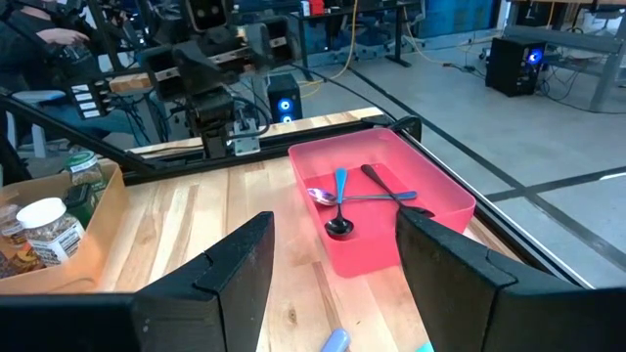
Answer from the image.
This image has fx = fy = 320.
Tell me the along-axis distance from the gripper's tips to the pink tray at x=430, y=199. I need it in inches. Estimated 13.5 inches.
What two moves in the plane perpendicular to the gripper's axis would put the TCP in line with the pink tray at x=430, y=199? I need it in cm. Move the gripper 16.4 centimetres right and 14.8 centimetres down.
